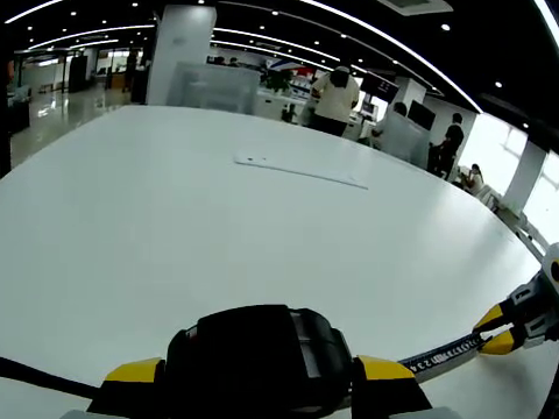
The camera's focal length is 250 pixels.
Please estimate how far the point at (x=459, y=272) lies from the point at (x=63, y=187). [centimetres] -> 63.0 cm
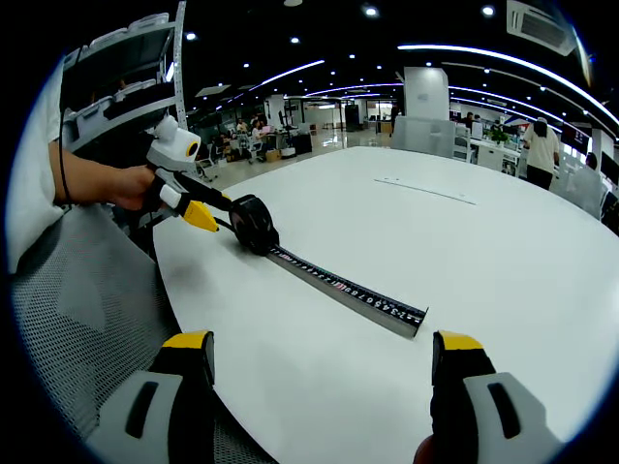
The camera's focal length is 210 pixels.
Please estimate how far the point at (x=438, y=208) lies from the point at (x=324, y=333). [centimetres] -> 37.0 cm
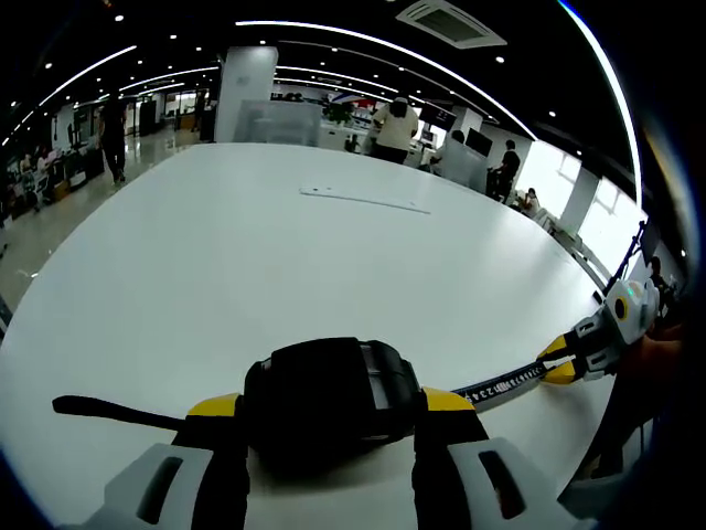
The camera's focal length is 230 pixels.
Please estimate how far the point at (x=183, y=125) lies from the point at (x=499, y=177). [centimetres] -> 651.4 cm
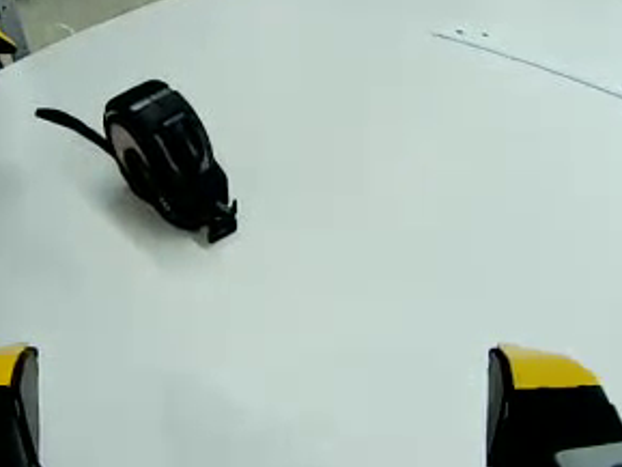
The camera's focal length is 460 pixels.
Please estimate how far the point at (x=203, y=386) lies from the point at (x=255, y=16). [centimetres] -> 52.6 cm
